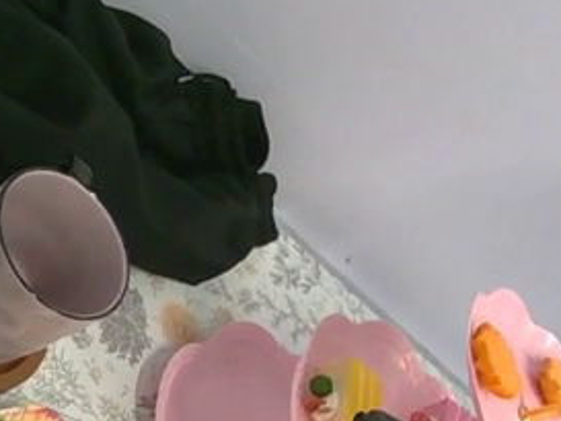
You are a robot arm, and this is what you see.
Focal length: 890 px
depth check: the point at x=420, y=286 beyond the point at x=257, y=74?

Yes

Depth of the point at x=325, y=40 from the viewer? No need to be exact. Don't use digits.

Seventy-three centimetres

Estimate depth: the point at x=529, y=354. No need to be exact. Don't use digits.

Fifty-six centimetres

